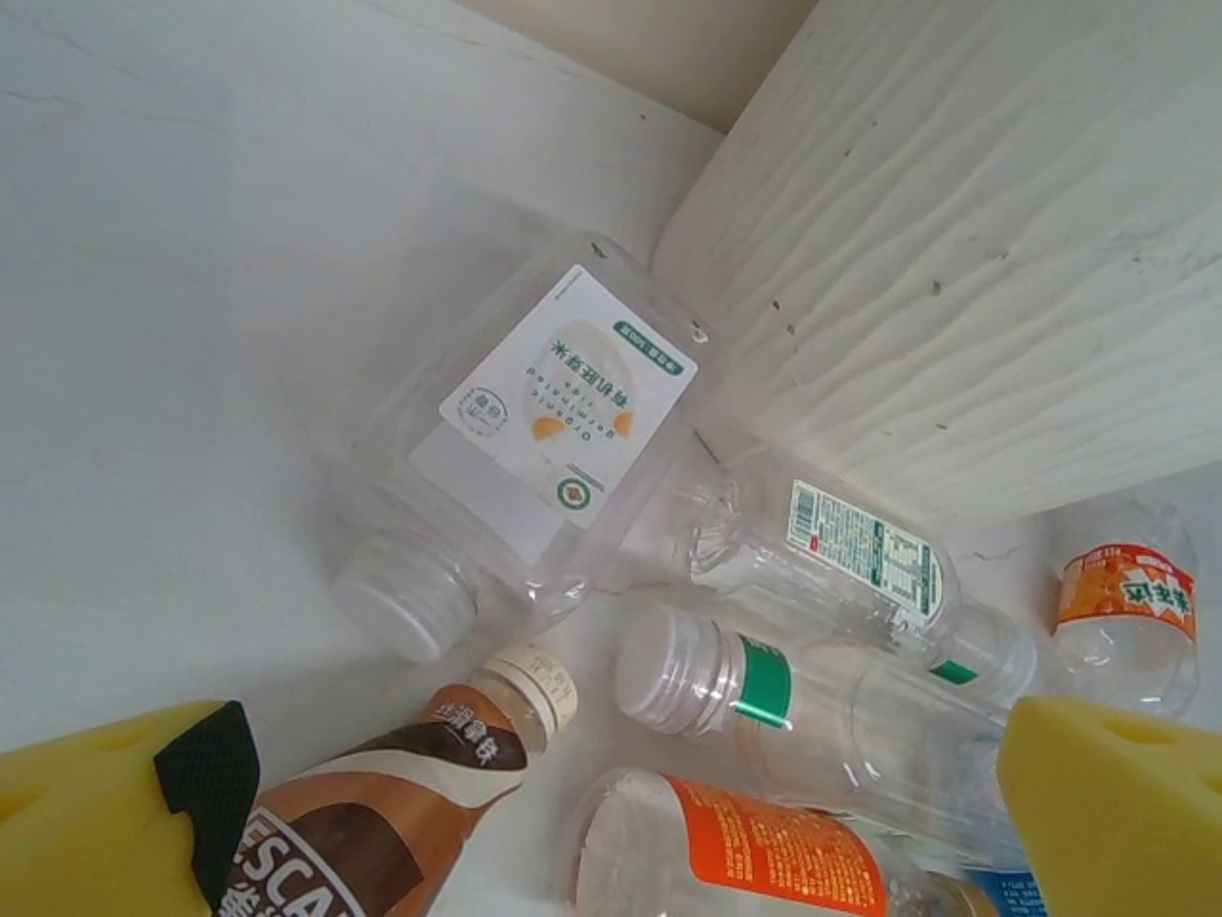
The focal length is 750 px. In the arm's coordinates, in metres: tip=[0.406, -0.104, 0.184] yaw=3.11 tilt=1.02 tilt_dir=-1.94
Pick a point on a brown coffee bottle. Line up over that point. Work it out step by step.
Brown coffee bottle: at (384, 822)
Going straight down, the gripper lands at: (399, 796)
Gap right in the picture ≈ -0.004 m
Gap up in the picture ≈ -0.006 m
Picture right, in the arm's axes = (cos(yaw), sin(yaw)) = (cos(3.11), sin(3.11)) = (-1.000, 0.032)
Picture up, in the arm's axes = (-sin(yaw), cos(yaw)) = (-0.032, -1.000)
Move = gap right * picture right + gap up * picture up = -0.004 * (-1.000, 0.032) + (-0.006) * (-0.032, -1.000) = (0.004, 0.006) m
Target = tip + move = (0.406, -0.104) + (0.004, 0.006) = (0.410, -0.098) m
Length of the move = sqrt(0.004^2 + 0.006^2) = 0.007 m
Lined up before moving (within 0.02 m)? 0.007 < 0.02, so yes
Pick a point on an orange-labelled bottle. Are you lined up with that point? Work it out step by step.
Orange-labelled bottle: at (764, 849)
Going straight down, the gripper lands at: (399, 796)
Gap right in the picture ≈ 0.101 m
Gap up in the picture ≈ -0.012 m
Picture right, in the arm's axes = (cos(yaw), sin(yaw)) = (cos(3.11), sin(3.11)) = (-1.000, 0.032)
Picture up, in the arm's axes = (-sin(yaw), cos(yaw)) = (-0.032, -1.000)
Move = gap right * picture right + gap up * picture up = 0.101 * (-1.000, 0.032) + (-0.012) * (-0.032, -1.000) = (-0.101, 0.015) m
Target = tip + move = (0.406, -0.104) + (-0.101, 0.015) = (0.305, -0.089) m
Length of the move = sqrt((-0.101)^2 + 0.015^2) = 0.102 m
Lined up (within 0.02 m)? 0.102 >= 0.02, so no
